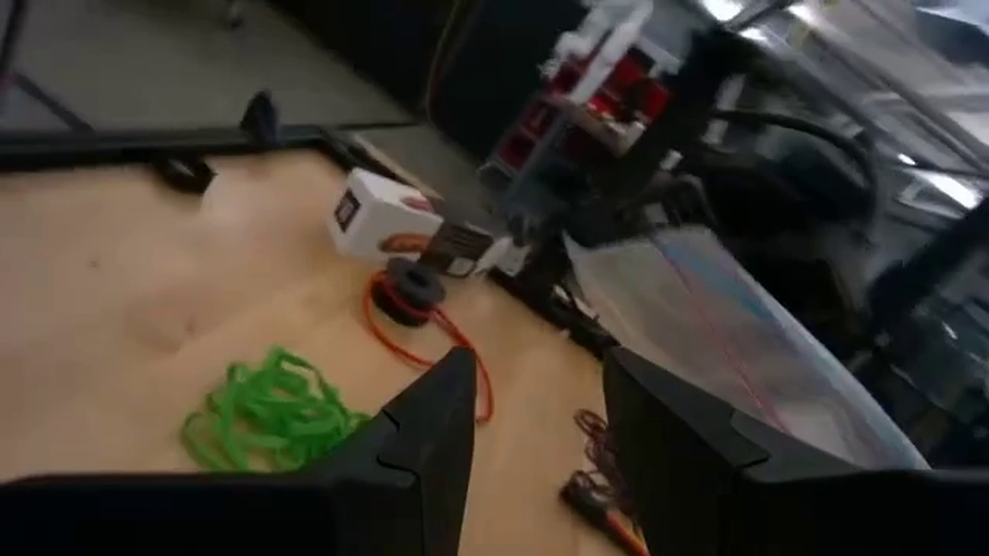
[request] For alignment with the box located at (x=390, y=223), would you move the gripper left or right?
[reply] left
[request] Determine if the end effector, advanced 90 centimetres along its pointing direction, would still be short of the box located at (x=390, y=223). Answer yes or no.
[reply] No
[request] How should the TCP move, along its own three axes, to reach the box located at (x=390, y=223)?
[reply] Left by 12.1 centimetres / down by 6.2 centimetres / forward by 40.3 centimetres
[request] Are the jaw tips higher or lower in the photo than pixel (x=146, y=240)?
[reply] Lower
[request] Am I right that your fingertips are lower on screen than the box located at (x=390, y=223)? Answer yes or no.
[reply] Yes
